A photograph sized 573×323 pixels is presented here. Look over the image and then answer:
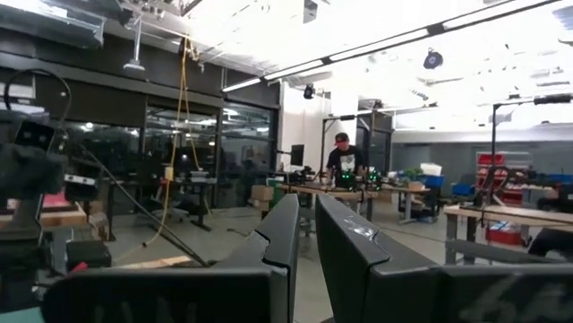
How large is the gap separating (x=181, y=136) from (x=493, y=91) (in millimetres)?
5190

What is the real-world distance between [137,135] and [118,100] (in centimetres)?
57.6

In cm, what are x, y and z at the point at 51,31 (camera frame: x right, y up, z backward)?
(-294.0, 159.4, -364.1)

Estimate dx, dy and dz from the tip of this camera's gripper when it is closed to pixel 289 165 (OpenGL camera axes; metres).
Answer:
(0.069, -0.091, -4.560)

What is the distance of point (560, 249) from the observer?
6.862 feet

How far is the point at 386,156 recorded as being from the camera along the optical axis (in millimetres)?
5374

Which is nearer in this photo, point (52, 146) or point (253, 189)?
point (52, 146)

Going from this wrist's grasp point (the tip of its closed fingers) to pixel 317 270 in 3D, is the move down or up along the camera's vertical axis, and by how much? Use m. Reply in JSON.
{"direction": "down", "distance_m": 1.170}

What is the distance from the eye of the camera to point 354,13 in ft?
10.834

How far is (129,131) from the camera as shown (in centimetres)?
442.9

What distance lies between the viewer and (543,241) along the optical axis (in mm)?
2215

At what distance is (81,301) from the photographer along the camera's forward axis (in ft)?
0.114

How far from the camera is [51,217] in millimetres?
1391

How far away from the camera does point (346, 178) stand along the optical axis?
366.4cm

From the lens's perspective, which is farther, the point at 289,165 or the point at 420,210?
the point at 420,210

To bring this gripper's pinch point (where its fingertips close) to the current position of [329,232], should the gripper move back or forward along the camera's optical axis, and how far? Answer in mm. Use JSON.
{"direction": "back", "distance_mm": 25}

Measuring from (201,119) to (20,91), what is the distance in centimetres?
235.2

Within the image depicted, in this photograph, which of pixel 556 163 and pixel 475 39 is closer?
pixel 475 39

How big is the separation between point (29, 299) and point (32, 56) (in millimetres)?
4588

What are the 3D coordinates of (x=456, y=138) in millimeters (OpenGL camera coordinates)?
(2903, 337, -4904)

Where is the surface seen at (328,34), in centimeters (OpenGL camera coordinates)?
(56.7, 161.1, -378.8)

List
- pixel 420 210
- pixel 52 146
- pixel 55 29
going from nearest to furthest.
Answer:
pixel 52 146 → pixel 55 29 → pixel 420 210

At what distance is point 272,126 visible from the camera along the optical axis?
5683mm

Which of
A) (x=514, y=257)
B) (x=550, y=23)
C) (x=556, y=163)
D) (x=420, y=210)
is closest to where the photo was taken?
(x=514, y=257)

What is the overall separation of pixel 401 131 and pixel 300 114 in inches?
73.61

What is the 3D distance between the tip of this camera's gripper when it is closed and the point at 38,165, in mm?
419

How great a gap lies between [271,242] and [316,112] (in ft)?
17.843
